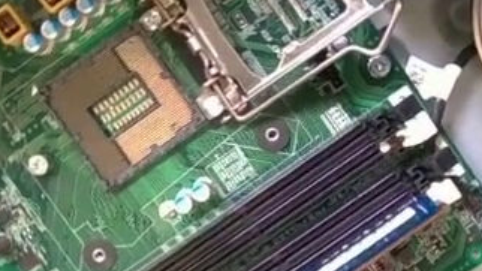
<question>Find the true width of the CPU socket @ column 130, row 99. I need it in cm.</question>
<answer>3.9</answer>
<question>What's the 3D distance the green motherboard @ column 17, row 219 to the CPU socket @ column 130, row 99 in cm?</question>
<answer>5.9</answer>
